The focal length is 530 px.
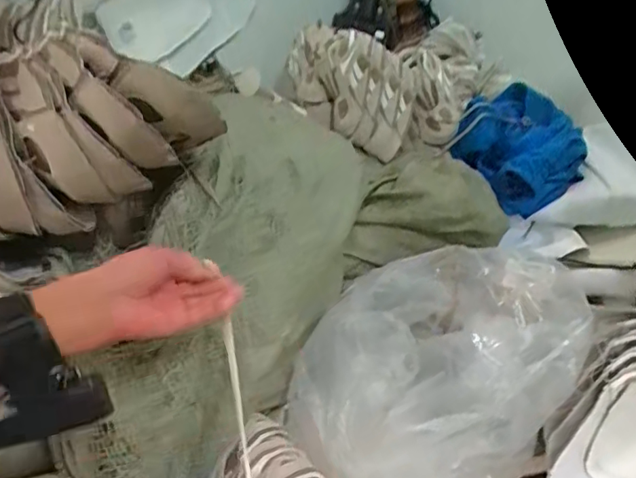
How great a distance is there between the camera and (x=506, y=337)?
0.673 meters

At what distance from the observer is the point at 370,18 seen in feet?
5.097

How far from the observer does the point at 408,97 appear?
3.908 feet

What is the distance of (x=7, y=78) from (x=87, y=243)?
0.179 m

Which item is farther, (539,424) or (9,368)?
(539,424)

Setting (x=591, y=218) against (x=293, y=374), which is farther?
(x=591, y=218)

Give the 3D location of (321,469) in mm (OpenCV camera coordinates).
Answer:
(4, 288, 659)

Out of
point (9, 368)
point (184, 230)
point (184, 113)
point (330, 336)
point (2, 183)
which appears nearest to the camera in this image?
point (9, 368)

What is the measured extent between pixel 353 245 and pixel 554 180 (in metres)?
0.522

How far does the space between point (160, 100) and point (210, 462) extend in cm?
41.3

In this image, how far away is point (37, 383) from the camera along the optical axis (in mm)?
319

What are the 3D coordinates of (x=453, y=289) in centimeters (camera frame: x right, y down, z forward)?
(22.3, 8.2, 86.4)

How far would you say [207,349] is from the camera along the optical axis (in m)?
0.584

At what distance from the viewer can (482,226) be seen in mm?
1062

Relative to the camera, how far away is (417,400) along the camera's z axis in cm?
65.0

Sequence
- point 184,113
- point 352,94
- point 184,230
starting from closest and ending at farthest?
point 184,230, point 184,113, point 352,94

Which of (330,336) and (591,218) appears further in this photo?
(591,218)

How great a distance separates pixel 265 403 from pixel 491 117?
2.808 ft

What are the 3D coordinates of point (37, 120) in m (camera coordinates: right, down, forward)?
(-0.240, -0.101, 0.450)

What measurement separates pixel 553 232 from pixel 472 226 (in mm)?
349

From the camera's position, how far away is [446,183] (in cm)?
102.0

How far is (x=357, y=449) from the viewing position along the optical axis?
0.604m

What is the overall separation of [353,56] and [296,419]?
0.756 m
